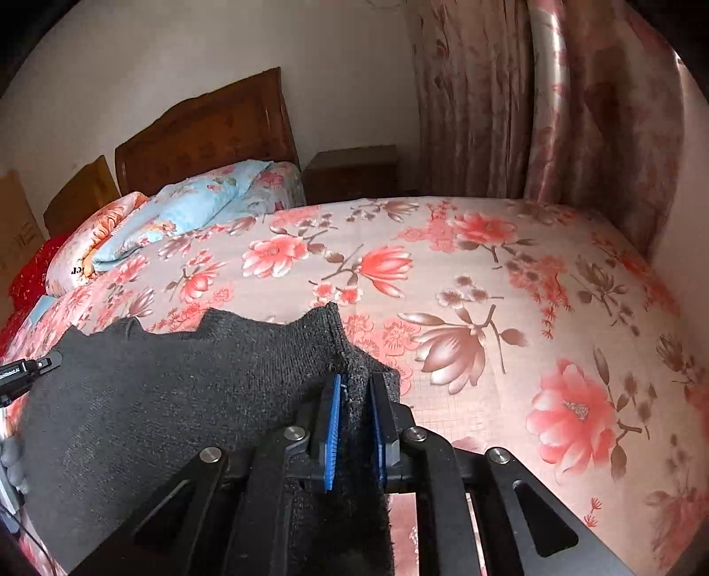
What distance is pixel x=349, y=198 from the camera at? Round it.
Approx. 138 cm
For this image, determine the depth of the wooden nightstand. Round it.
Approx. 129 cm
